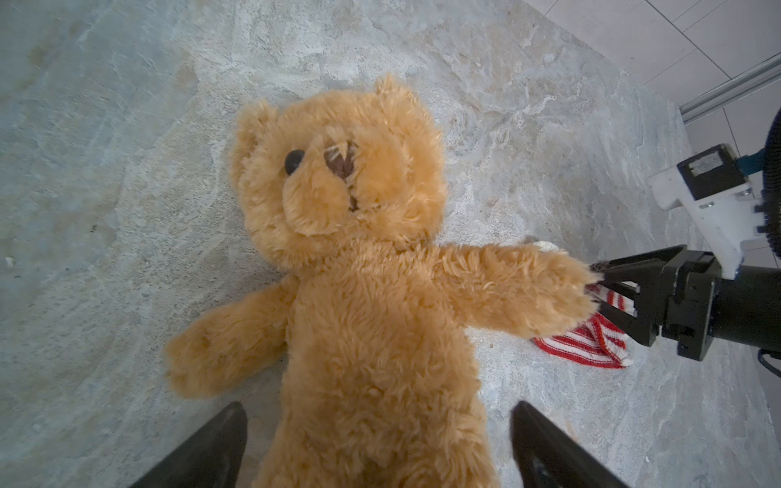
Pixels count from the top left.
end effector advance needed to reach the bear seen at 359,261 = 60 mm
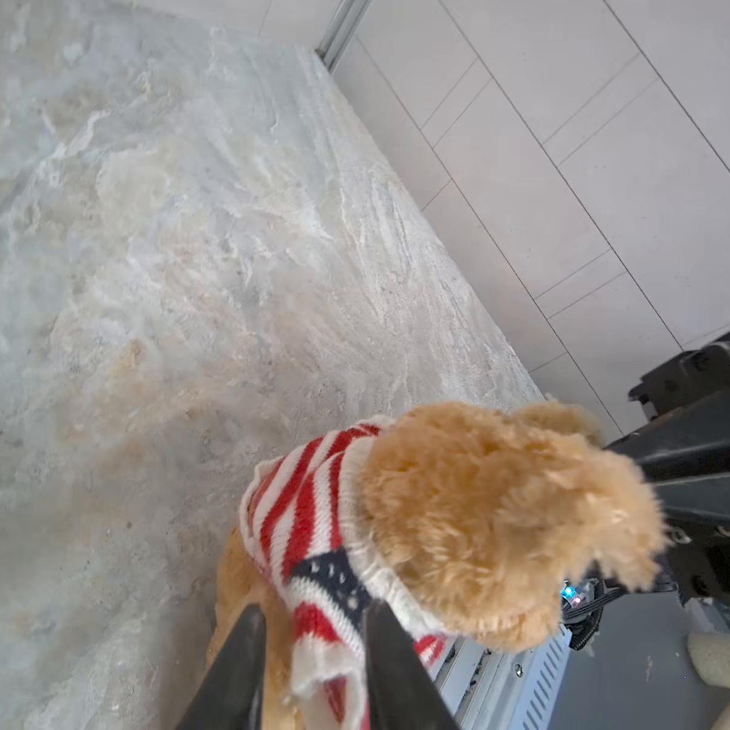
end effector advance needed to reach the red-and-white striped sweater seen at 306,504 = 68 mm
